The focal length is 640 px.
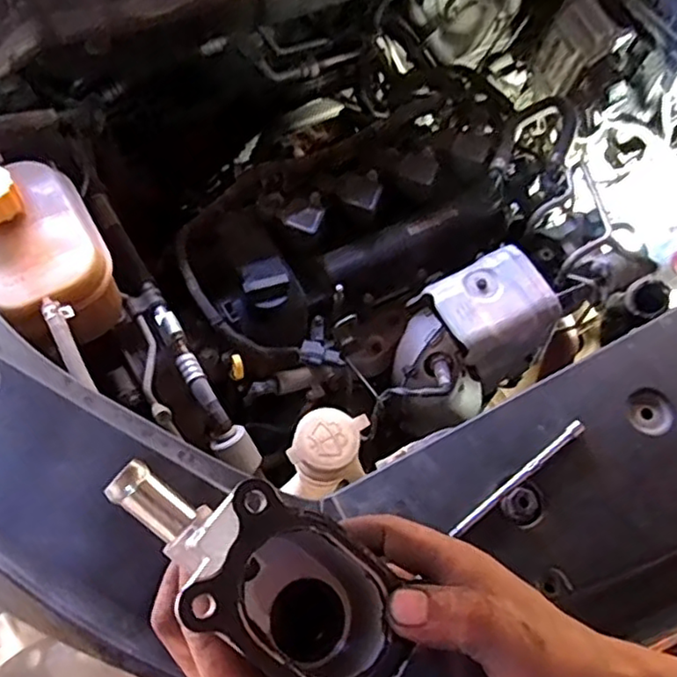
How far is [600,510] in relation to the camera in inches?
20.60

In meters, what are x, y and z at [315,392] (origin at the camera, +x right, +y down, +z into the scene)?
(-0.031, 0.074, 0.817)

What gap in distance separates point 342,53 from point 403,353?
564mm

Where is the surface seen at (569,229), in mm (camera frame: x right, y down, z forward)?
(299, -136, 858)

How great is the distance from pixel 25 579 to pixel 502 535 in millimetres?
368

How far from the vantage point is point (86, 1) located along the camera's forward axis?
70.7cm

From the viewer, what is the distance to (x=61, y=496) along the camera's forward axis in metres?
0.455

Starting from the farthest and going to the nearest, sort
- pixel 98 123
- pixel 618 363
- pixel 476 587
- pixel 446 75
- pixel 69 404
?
1. pixel 446 75
2. pixel 98 123
3. pixel 618 363
4. pixel 69 404
5. pixel 476 587

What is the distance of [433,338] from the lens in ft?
2.687

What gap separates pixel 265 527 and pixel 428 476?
313 millimetres

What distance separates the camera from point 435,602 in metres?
0.233

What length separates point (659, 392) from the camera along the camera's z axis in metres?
0.580

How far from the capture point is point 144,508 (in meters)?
0.233

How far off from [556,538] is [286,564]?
32.7 cm

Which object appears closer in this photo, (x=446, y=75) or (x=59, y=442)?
(x=59, y=442)

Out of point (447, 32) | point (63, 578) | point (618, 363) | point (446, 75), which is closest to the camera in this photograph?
point (63, 578)

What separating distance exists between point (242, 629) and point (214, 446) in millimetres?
497

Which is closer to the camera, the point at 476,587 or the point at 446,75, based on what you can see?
the point at 476,587

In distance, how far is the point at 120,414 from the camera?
49.3cm

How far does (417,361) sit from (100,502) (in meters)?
0.472

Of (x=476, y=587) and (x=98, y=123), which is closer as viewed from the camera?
(x=476, y=587)

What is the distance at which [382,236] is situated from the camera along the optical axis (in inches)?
34.48

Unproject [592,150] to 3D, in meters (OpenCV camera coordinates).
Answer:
(0.412, -0.297, 1.094)
